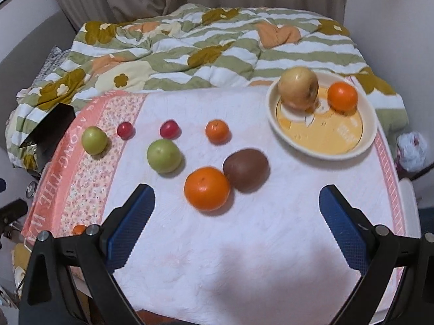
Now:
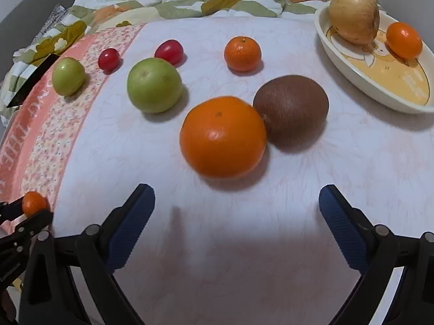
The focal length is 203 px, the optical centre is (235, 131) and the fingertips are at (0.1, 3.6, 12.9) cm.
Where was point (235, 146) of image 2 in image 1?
[213, 194]
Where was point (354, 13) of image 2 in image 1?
[293, 92]
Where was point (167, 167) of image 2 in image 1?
[177, 205]
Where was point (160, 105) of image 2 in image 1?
[168, 168]
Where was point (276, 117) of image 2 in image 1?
[234, 177]
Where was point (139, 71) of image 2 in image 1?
[154, 150]
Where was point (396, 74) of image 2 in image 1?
[331, 128]
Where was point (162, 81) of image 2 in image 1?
[170, 156]
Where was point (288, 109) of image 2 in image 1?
[240, 172]
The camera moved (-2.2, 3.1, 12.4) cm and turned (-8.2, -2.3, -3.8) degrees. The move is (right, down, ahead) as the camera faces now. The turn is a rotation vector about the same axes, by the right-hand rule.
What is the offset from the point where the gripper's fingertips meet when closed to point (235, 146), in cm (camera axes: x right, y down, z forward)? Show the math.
In image 1: (213, 194)
Lens distortion: too large to triangulate
Estimated depth ≈ 11.7 cm
Right of the camera = (x − centre x) × depth / focal length = (235 − 235) × 11.7 / 203 = 0.0 cm
Down from the camera = (y − centre y) × depth / focal length = (146 − 131) × 11.7 / 203 = 0.9 cm
Offset = (right, down, depth) − fingertips = (0.0, 0.9, 11.7) − (0.1, 3.6, 12.9) = (-0.1, -2.7, -1.2) cm
Between the fingers? no
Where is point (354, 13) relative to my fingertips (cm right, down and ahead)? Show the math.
In image 1: (293, 92)
Lens distortion: too large to triangulate
Estimated depth ≈ 16.4 cm
Right of the camera ≈ 13.0 cm
Down from the camera ≈ -12.8 cm
Offset = (right, down, depth) − fingertips = (13.0, -12.8, 16.4) − (0.1, 3.6, 12.9) = (12.9, -16.4, 3.5) cm
Between the fingers? no
